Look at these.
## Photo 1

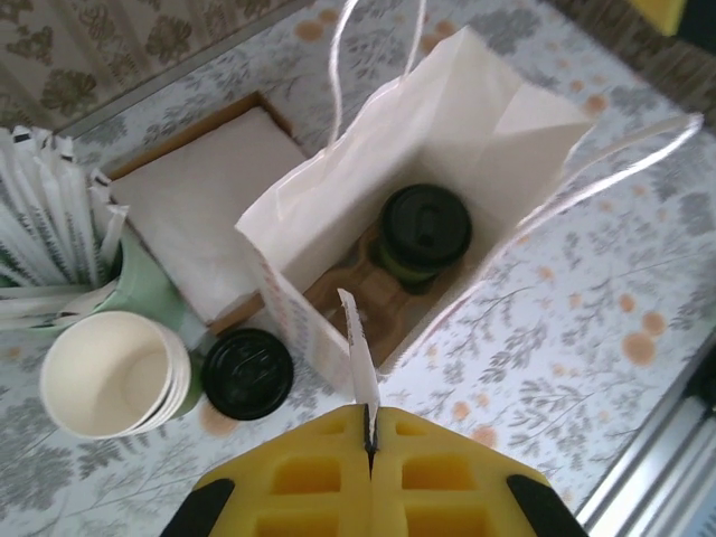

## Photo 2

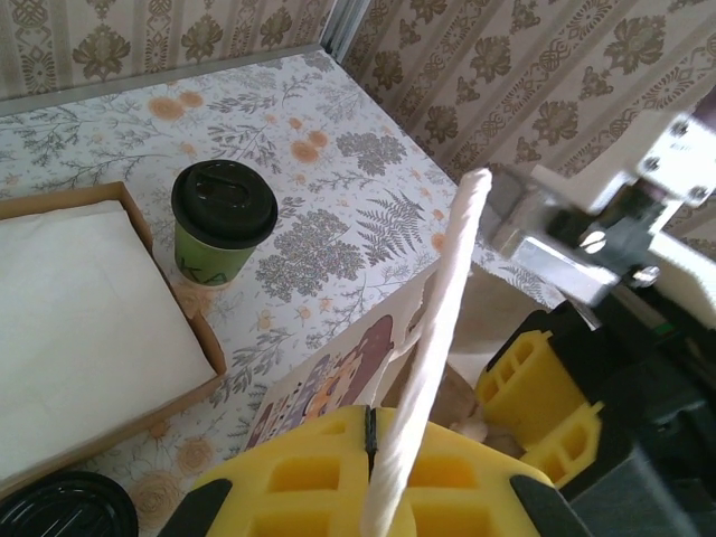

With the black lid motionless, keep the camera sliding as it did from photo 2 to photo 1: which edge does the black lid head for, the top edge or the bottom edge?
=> the bottom edge
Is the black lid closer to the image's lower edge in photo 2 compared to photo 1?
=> no
